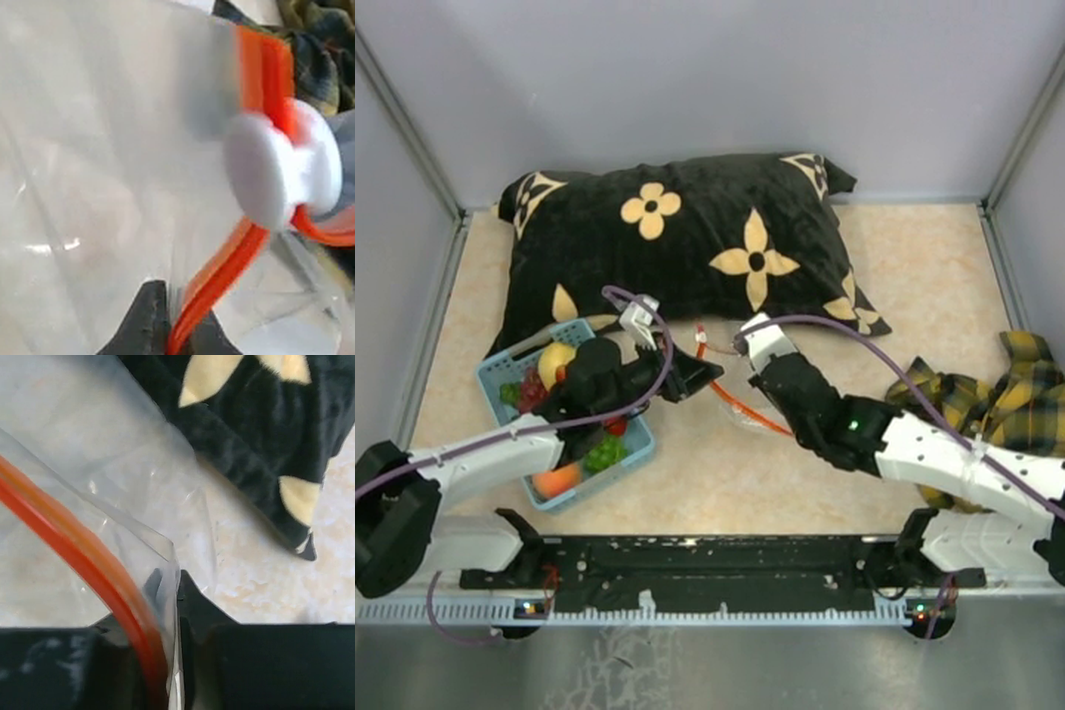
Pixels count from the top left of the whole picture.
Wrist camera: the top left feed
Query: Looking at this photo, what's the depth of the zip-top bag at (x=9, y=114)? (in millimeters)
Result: Roughly 360 millimeters.
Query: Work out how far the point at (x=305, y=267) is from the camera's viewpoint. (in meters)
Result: Depth: 0.49 meters.
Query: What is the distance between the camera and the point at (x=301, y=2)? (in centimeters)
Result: It's roughly 65 centimeters from the lens.
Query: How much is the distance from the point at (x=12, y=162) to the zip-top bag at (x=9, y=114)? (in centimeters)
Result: It's about 3 centimeters.
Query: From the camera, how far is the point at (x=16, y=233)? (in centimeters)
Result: Maybe 33 centimeters.
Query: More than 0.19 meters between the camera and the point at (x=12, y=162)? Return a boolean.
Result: True
